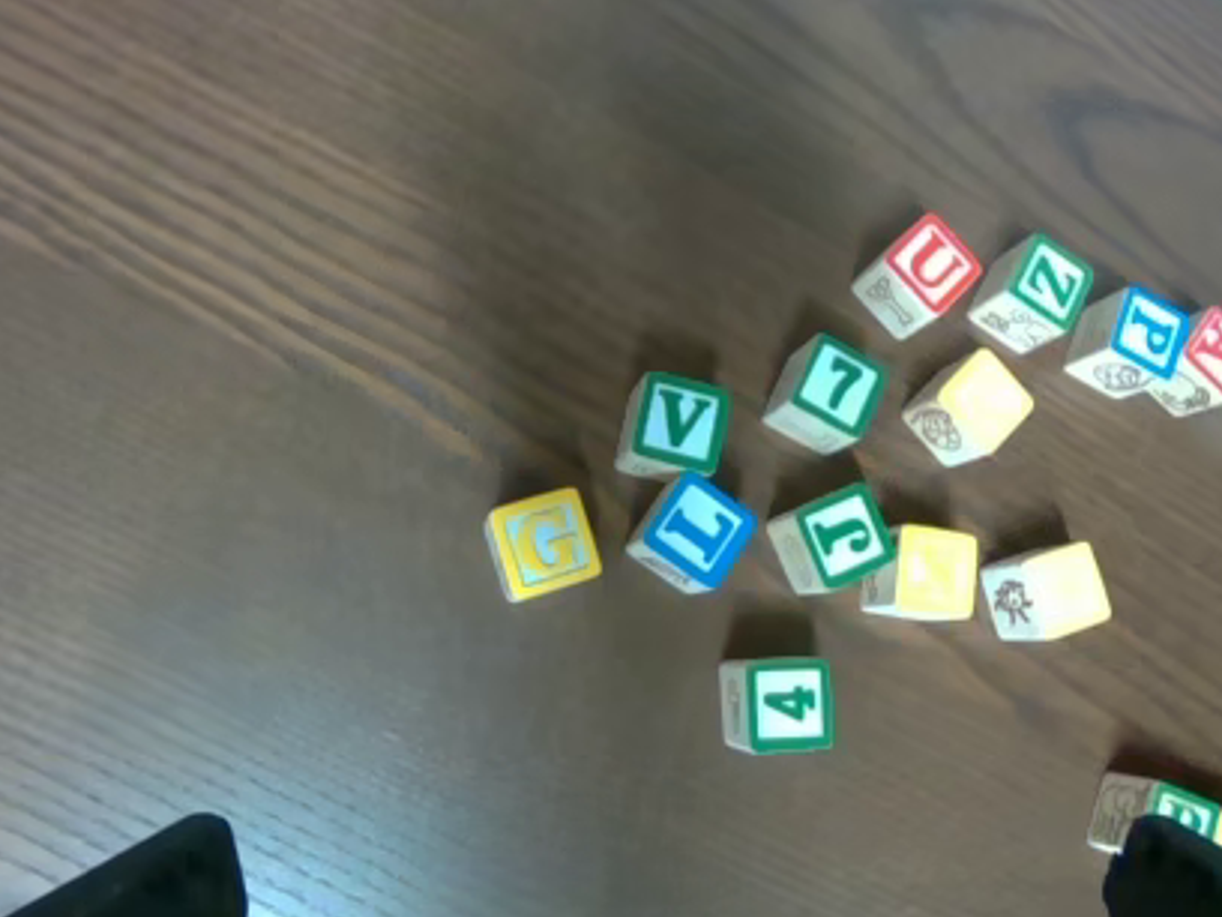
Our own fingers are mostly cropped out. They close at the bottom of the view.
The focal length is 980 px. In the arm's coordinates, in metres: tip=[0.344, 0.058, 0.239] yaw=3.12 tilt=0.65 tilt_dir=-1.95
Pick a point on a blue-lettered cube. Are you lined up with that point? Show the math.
Blue-lettered cube: at (699, 525)
Going straight down, the gripper lands at: (479, 730)
Gap right in the image: about 0.068 m
Gap up in the image: about 0.069 m
Image right, in the arm's axes = (cos(yaw), sin(yaw)) = (cos(3.12), sin(3.12)) = (-1.000, 0.022)
Image up, in the arm's axes = (-sin(yaw), cos(yaw)) = (-0.022, -1.000)
Move = gap right * image right + gap up * image up = 0.068 * (-1.000, 0.022) + 0.069 * (-0.022, -1.000) = (-0.070, -0.068) m
New position = tip + move = (0.344, 0.058) + (-0.070, -0.068) = (0.274, -0.010) m
Distance to move = sqrt((-0.070)^2 + (-0.068)^2) = 0.098 m
Lined up (within 0.02 m)? 0.098 >= 0.02, so no
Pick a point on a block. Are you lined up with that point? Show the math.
Block: at (537, 531)
Going straight down, the gripper lands at: (479, 730)
Gap right in the image: about 0.014 m
Gap up in the image: about 0.065 m
Image right, in the arm's axes = (cos(yaw), sin(yaw)) = (cos(3.12), sin(3.12)) = (-1.000, 0.022)
Image up, in the arm's axes = (-sin(yaw), cos(yaw)) = (-0.022, -1.000)
Move = gap right * image right + gap up * image up = 0.014 * (-1.000, 0.022) + 0.065 * (-0.022, -1.000) = (-0.015, -0.065) m
New position = tip + move = (0.344, 0.058) + (-0.015, -0.065) = (0.329, -0.007) m
Distance to move = sqrt((-0.015)^2 + (-0.065)^2) = 0.067 m
Lined up (within 0.02 m)? 0.067 >= 0.02, so no
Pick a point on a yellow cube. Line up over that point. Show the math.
Yellow cube: at (917, 588)
Going straight down, the gripper lands at: (479, 730)
Gap right in the image: about 0.148 m
Gap up in the image: about 0.050 m
Image right, in the arm's axes = (cos(yaw), sin(yaw)) = (cos(3.12), sin(3.12)) = (-1.000, 0.022)
Image up, in the arm's axes = (-sin(yaw), cos(yaw)) = (-0.022, -1.000)
Move = gap right * image right + gap up * image up = 0.148 * (-1.000, 0.022) + 0.050 * (-0.022, -1.000) = (-0.149, -0.047) m
New position = tip + move = (0.344, 0.058) + (-0.149, -0.047) = (0.195, 0.011) m
Distance to move = sqrt((-0.149)^2 + (-0.047)^2) = 0.156 m
Lined up to begin with (within 0.02 m)? 0.156 >= 0.02, so no
